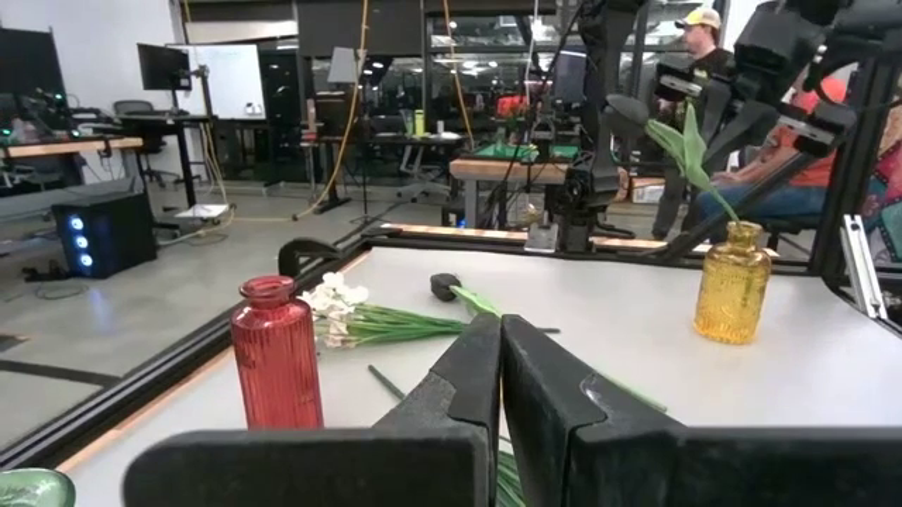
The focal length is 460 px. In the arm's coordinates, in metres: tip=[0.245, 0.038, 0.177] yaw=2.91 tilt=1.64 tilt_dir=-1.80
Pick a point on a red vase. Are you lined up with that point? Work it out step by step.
Red vase: at (274, 318)
Where the gripper would land, going straight down: below the picture
Error right in the picture ≈ -0.124 m
Error up in the picture ≈ 0.166 m
Picture right, in the arm's axes = (cos(yaw), sin(yaw)) = (cos(2.91), sin(2.91)) = (-0.973, 0.230)
Picture up, in the arm's axes = (-sin(yaw), cos(yaw)) = (-0.230, -0.973)
Move = error right × picture right + error up × picture up = -0.124 × (-0.973, 0.230) + 0.166 × (-0.230, -0.973) = (0.082, -0.190) m
Goal = tip + move = (0.245, 0.038) + (0.082, -0.190) = (0.327, -0.152) m
Length of the move = √(0.082² + (-0.190)²) = 0.207 m
Lined up (within 0.02 m)? 0.207 ≥ 0.02, so no
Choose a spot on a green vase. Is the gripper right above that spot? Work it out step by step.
Green vase: at (33, 486)
Where the gripper would land, going straight down: below the picture
Error right in the picture ≈ -0.139 m
Error up in the picture ≈ 0.014 m
Picture right, in the arm's axes = (cos(yaw), sin(yaw)) = (cos(2.91), sin(2.91)) = (-0.973, 0.230)
Picture up, in the arm's axes = (-sin(yaw), cos(yaw)) = (-0.230, -0.973)
Move = error right × picture right + error up × picture up = -0.139 × (-0.973, 0.230) + 0.014 × (-0.230, -0.973) = (0.132, -0.046) m
Goal = tip + move = (0.245, 0.038) + (0.132, -0.046) = (0.377, -0.008) m
Length of the move = √(0.132² + (-0.046)²) = 0.140 m
Lined up (within 0.02 m)? 0.140 ≥ 0.02, so no
